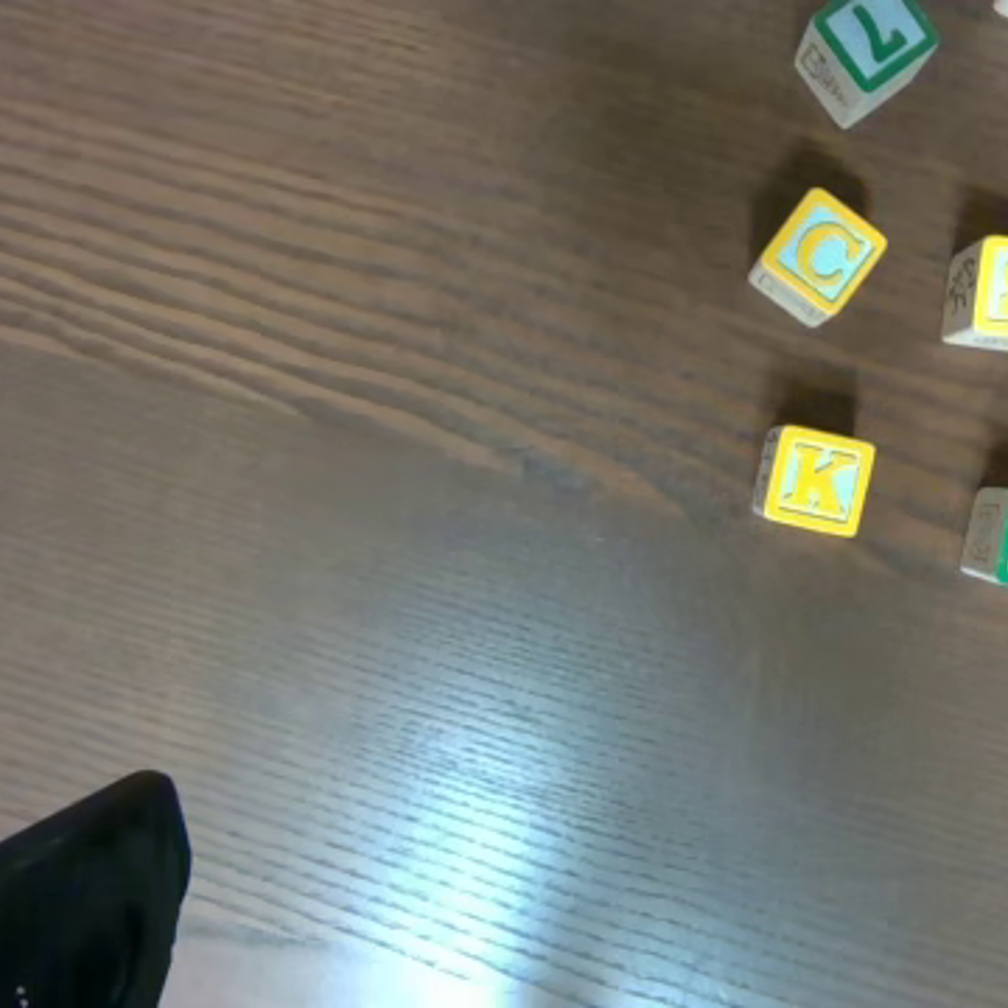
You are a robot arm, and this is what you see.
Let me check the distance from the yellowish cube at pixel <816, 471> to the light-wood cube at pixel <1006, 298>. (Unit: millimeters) About 80 mm, straight-line.
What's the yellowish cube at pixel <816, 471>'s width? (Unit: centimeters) I'd put it at 3.4 cm.
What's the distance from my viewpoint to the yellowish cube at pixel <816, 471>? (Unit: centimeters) Maybe 28.5 cm.
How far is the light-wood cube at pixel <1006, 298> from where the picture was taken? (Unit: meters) Looks like 0.283 m.
